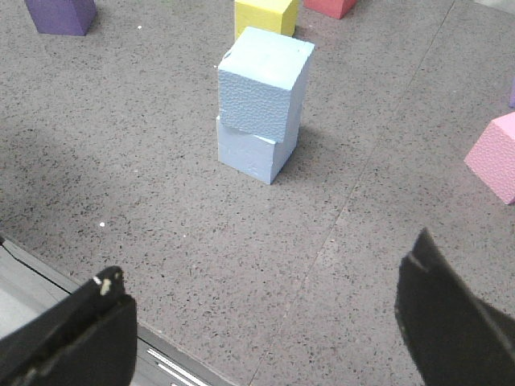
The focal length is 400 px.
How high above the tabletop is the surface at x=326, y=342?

0 mm

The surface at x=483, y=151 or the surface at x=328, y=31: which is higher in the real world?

The surface at x=483, y=151

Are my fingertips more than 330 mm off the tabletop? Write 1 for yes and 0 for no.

0

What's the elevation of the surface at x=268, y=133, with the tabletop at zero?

66 mm

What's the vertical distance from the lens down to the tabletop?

308 mm

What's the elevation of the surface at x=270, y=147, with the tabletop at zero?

53 mm

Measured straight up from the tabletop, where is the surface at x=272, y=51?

119 mm

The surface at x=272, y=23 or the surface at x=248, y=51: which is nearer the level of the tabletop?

The surface at x=272, y=23

